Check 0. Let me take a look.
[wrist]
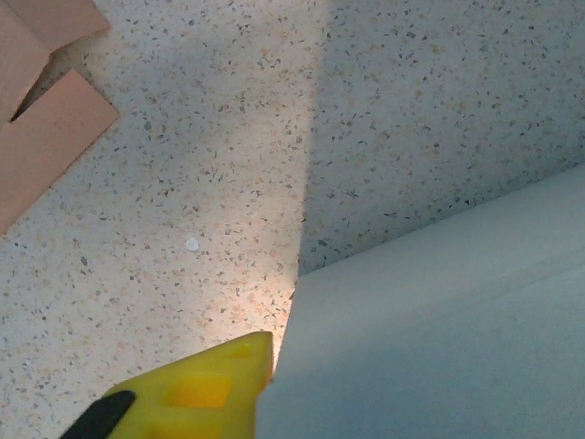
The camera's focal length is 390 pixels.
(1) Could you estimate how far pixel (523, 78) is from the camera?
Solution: 210 mm
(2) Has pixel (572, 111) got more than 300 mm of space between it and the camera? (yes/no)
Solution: No
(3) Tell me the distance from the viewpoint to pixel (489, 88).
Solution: 211 mm
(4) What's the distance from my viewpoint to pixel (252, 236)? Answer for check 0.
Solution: 217 mm
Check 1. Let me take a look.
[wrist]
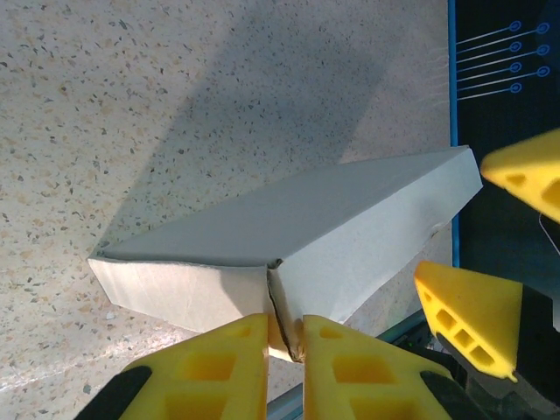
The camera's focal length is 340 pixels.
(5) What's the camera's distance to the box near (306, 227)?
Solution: 111 mm
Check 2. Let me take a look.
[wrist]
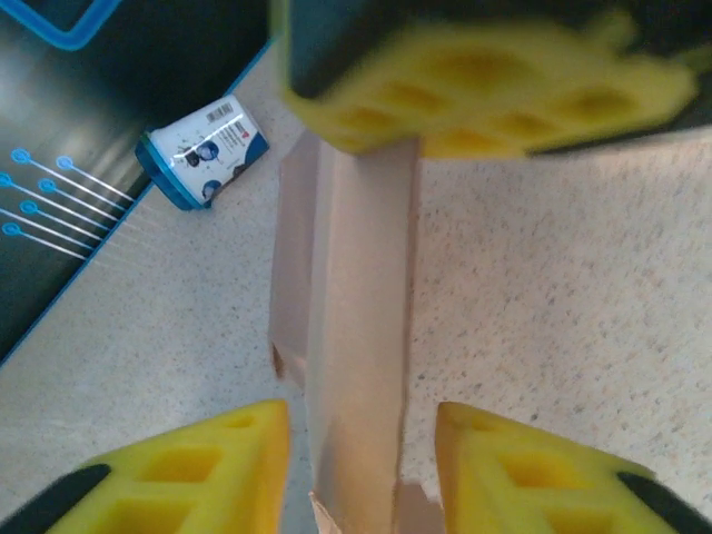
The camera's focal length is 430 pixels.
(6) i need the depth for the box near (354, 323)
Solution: 83 mm
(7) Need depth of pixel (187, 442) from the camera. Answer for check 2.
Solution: 71 mm
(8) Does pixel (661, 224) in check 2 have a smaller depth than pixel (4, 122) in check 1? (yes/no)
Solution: No
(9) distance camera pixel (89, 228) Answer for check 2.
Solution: 593 mm
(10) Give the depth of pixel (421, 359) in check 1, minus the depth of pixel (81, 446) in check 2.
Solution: -383 mm
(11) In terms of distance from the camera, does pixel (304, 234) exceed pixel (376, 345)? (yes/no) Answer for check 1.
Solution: Yes
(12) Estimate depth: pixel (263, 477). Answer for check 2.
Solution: 74 mm
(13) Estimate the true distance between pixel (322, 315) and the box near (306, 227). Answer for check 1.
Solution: 28 mm
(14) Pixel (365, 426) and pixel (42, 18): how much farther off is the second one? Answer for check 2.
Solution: 369 mm
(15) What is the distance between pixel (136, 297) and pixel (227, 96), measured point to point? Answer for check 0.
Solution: 124 mm
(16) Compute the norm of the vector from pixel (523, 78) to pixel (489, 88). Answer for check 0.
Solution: 19 mm
